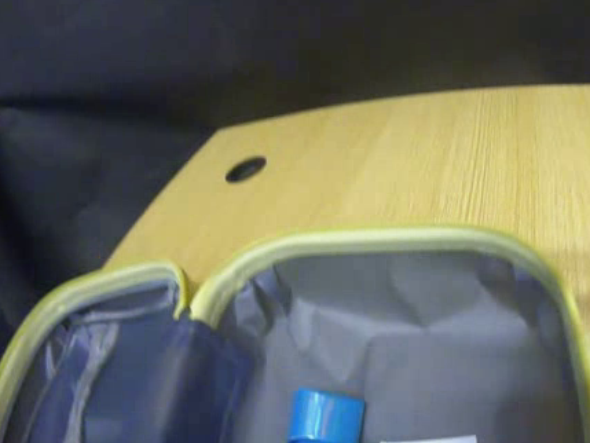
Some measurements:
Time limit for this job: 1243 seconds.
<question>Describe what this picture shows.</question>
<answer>An open dark case with a grey lining and yellow-green trim sits at a light wood surface with a round dark hole, with a bright blue object and a white item partly visible inside the case, against a dark background.</answer>
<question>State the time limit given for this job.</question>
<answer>1243 seconds</answer>
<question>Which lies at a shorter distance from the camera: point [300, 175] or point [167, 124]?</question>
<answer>point [300, 175]</answer>
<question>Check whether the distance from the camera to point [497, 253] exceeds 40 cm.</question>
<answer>Nope</answer>
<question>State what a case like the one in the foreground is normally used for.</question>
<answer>Storing and carrying items.</answer>
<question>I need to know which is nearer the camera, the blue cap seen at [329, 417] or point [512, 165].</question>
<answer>blue cap seen at [329, 417]</answer>
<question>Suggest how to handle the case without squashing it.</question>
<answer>Grip its rim gently.</answer>
